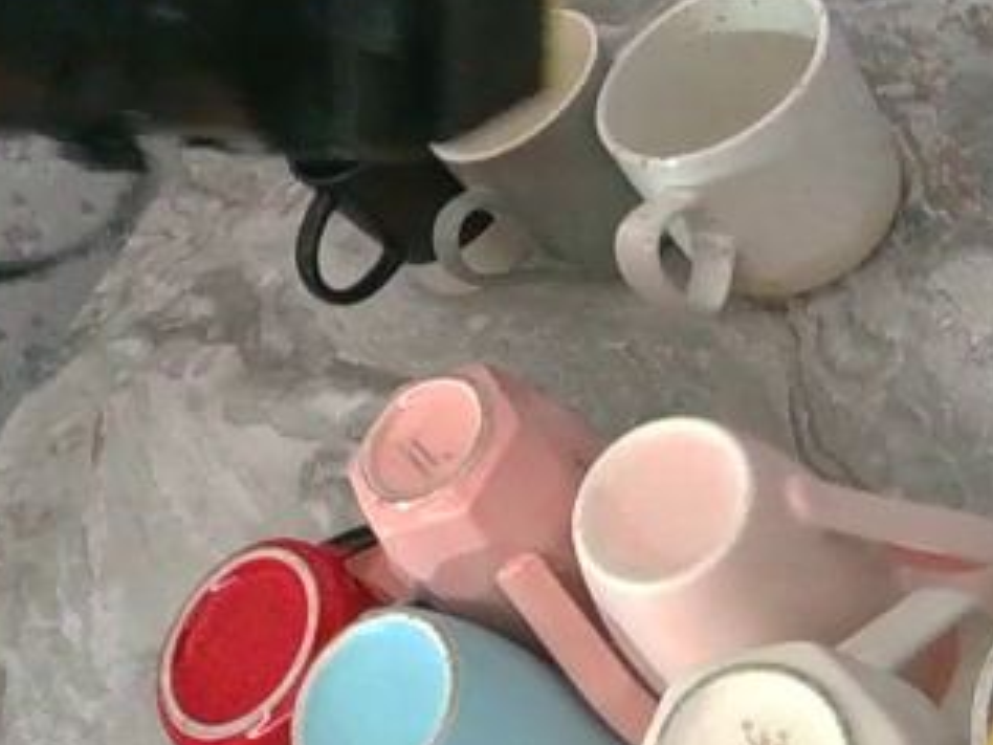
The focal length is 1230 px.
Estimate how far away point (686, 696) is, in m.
0.279
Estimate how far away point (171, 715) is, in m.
0.415
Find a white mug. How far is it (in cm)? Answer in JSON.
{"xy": [780, 193], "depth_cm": 42.7}
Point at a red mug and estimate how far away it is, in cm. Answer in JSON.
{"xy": [243, 642], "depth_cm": 41.9}
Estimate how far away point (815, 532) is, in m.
0.316
